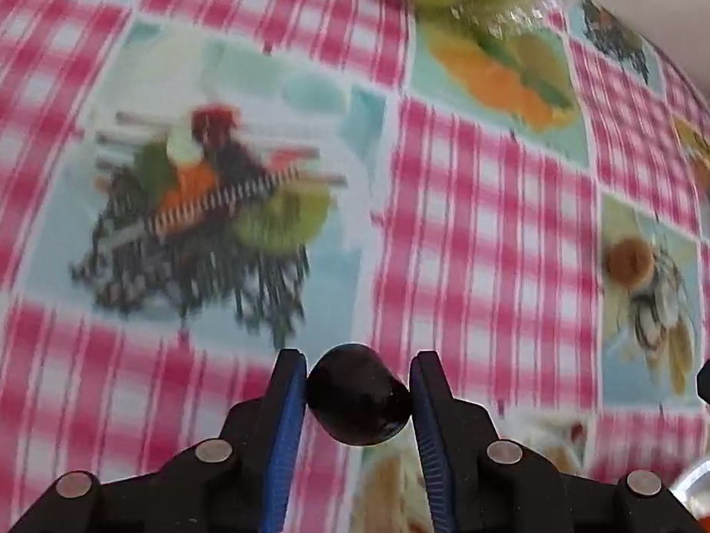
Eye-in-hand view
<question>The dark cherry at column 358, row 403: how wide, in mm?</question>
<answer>Probably around 28 mm.</answer>
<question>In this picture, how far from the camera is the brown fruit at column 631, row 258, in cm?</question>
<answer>Approximately 20.5 cm.</answer>
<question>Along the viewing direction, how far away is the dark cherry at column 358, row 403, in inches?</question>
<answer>The dark cherry at column 358, row 403 sits about 4.2 in away.</answer>
